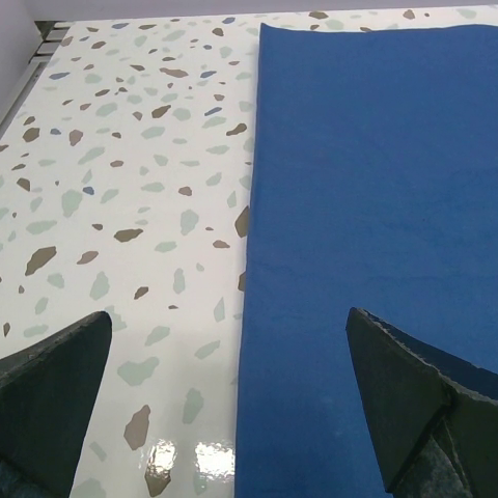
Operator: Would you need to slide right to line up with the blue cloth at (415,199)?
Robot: yep
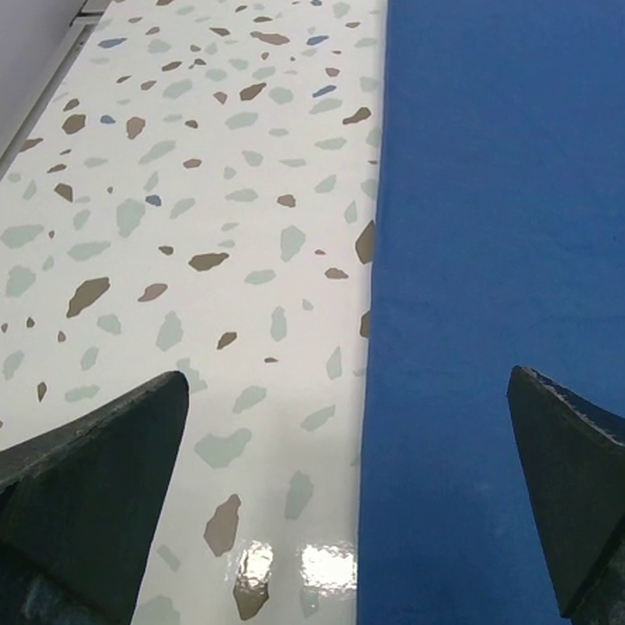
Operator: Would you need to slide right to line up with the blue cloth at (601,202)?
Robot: yep
